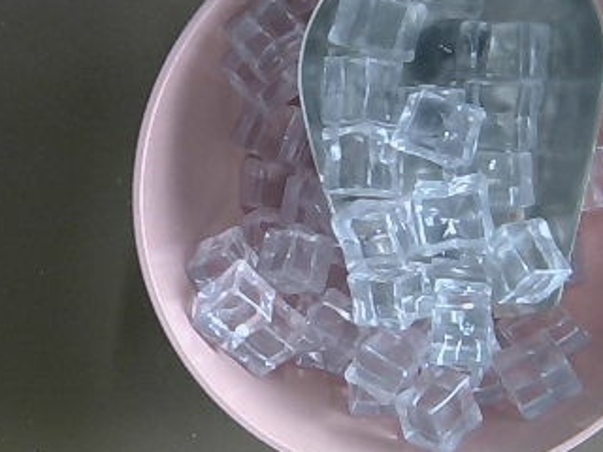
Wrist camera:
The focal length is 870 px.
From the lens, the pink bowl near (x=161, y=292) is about 0.293 m away.
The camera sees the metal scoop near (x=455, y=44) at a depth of 0.304 m.
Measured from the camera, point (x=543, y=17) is 0.301 m away.
